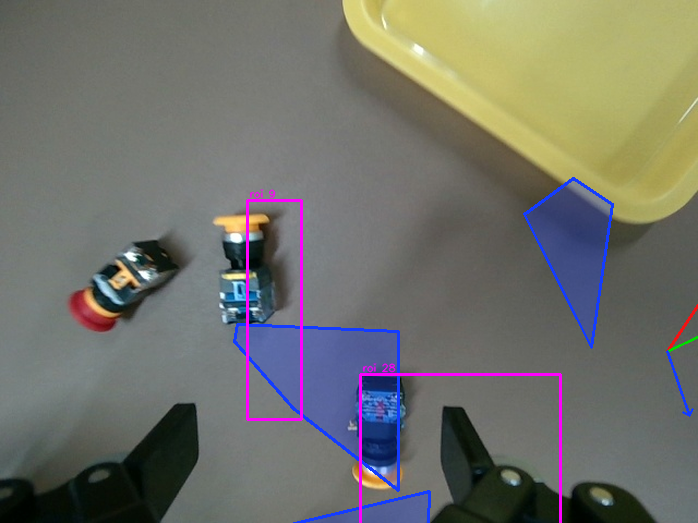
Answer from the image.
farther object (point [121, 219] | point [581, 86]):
Point [121, 219]
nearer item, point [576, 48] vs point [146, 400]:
Point [576, 48]
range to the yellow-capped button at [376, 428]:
31.1 cm
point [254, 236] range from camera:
30.0 cm
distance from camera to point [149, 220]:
33.4 cm
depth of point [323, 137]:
31.3 cm
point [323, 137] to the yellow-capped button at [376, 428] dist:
21.9 cm
